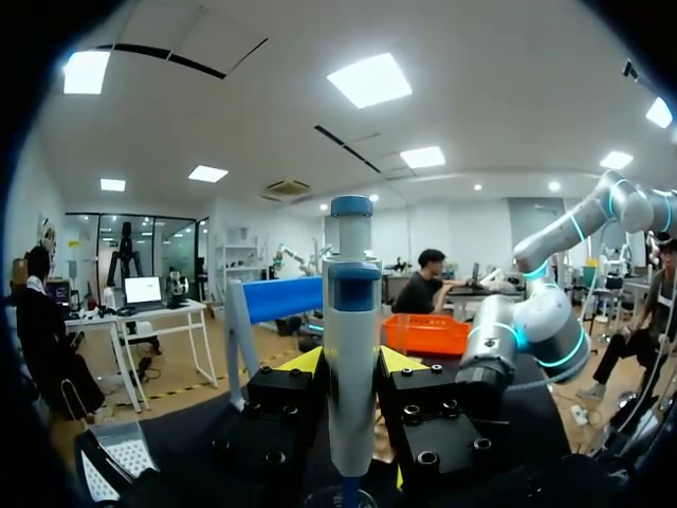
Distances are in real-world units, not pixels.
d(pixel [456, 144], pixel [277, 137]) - 240cm
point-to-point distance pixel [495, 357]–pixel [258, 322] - 36cm
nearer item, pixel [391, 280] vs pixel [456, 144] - Pixel [456, 144]
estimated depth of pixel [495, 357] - 24cm
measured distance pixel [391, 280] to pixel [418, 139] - 255cm
